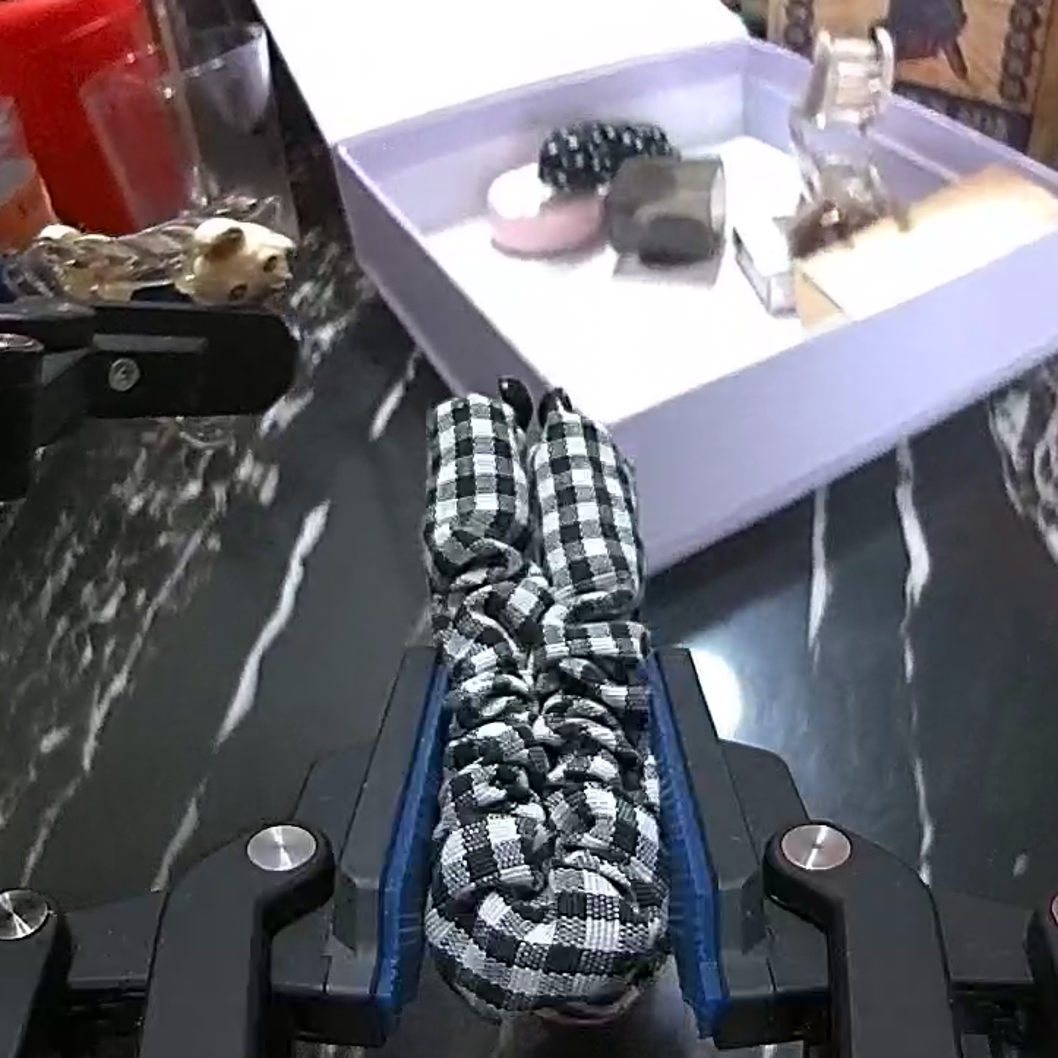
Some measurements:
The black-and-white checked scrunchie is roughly 25 mm across.
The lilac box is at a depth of 392 mm.
